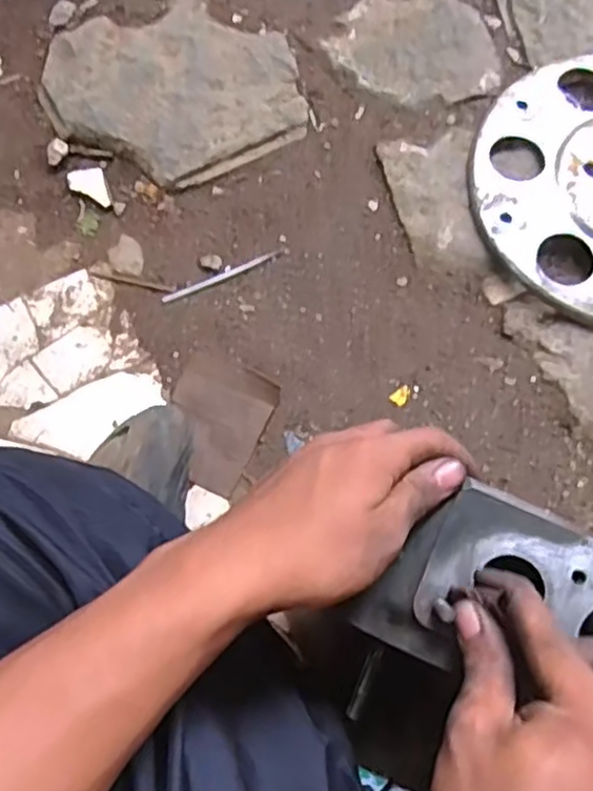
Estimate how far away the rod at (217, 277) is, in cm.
59.4
